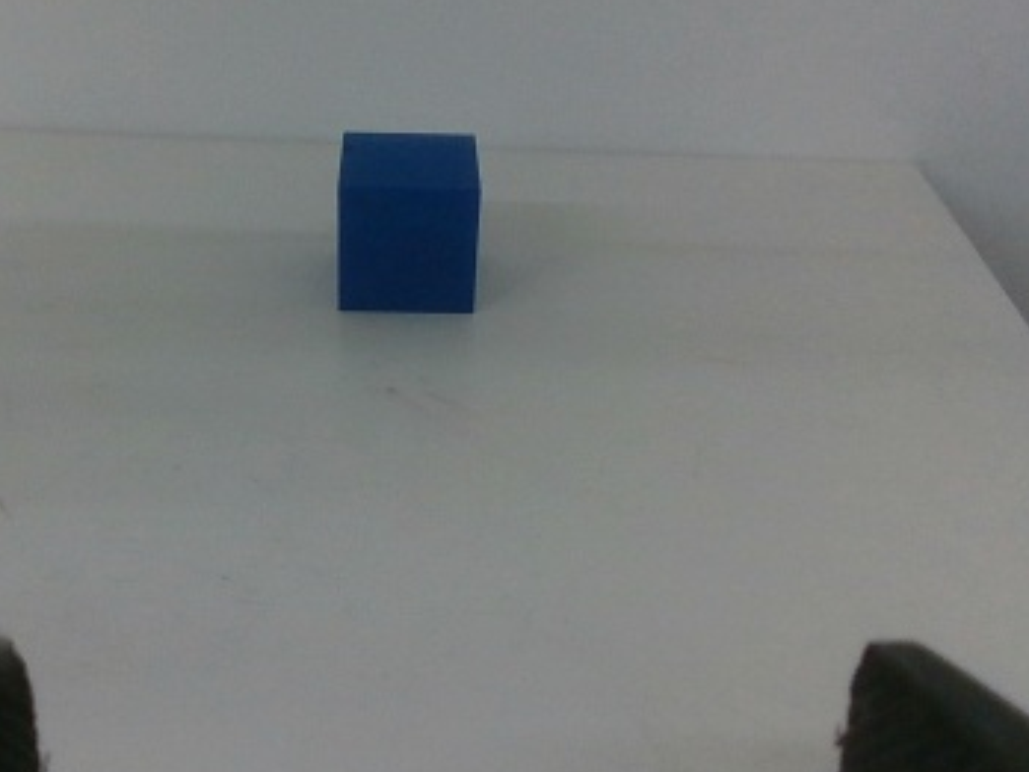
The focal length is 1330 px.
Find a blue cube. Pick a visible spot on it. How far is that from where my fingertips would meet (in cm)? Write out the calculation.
Where the fingertips would meet: at (438, 740), depth ≈ 11.9 cm
Blue cube: at (406, 220), depth ≈ 47.3 cm
Forward = object depth − fingertip depth = 47.3 − 11.9 = 35.4 cm
Right of the fingertips ≈ 1.1 cm
Down from the fingertips ≈ -8.8 cm
Distance = √(forward² + right² + down²) = √(35.4² + 1.1² + (-8.8)²) = 36.5 cm
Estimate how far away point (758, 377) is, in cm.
46.1
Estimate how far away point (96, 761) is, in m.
0.309
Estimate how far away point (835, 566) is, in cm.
37.3
